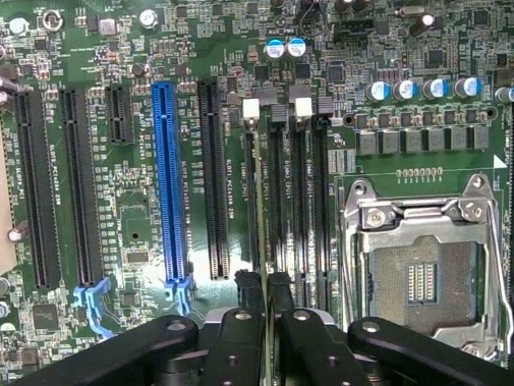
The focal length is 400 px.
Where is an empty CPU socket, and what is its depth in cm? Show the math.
Pixel: (426, 271)
Edge pixels: (363, 264), (501, 259)
Size in pixels = √((501 − 363)² + (264 − 259)²) = 138 px
True size ≈ 6.5 cm
Depth = focal length × true size / size in pixels = 400 × 6.5 / 138 = 18.8 cm
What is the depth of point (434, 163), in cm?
18.8
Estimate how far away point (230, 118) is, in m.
0.185
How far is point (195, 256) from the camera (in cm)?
19.2
